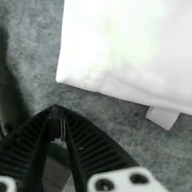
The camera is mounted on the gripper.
- How long is the small white tag at x=162, y=117, measured along its longest visible side? Measure in millimeters.
- Approximately 16 mm
- The small white tag at x=162, y=117 — depth? Measure in millimeters.
- Approximately 114 mm
